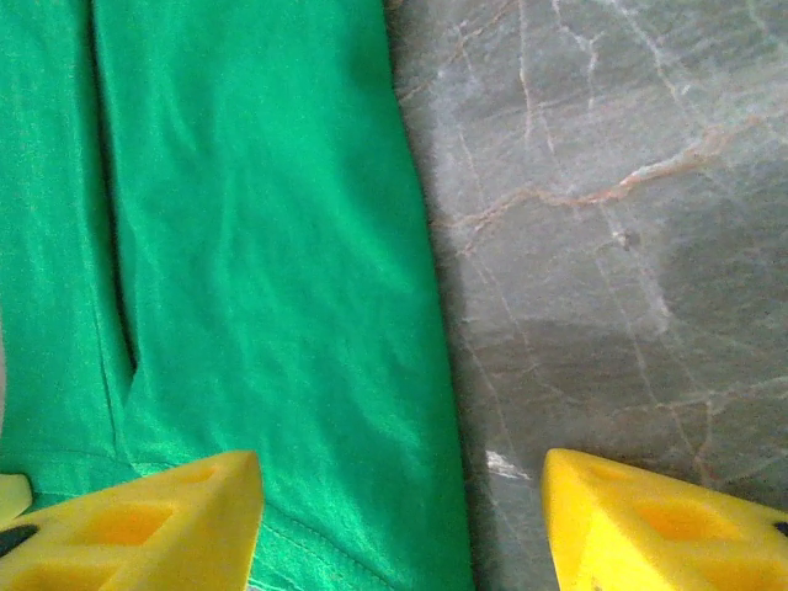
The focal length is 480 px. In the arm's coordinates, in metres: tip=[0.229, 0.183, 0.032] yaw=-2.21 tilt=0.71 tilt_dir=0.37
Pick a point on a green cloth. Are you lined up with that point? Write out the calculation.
Green cloth: at (217, 276)
Where the gripper would land if lowered vertically: (438, 448)
Gap right in the picture ≈ -0.073 m
Gap up in the picture ≈ 0.035 m
Picture right, in the arm's axes = (cos(yaw), sin(yaw)) = (cos(-2.21), sin(-2.21)) = (-0.597, -0.803)
Picture up, in the arm's axes = (-sin(yaw), cos(yaw)) = (0.803, -0.597)
Move = gap right * picture right + gap up * picture up = -0.073 * (-0.597, -0.803) + 0.035 * (0.803, -0.597) = (0.072, 0.038) m
New position = tip + move = (0.229, 0.183) + (0.072, 0.038) = (0.301, 0.221) m
Length of the move = sqrt(0.072^2 + 0.038^2) = 0.081 m
Lined up (within 0.02 m)? 0.081 >= 0.02, so no
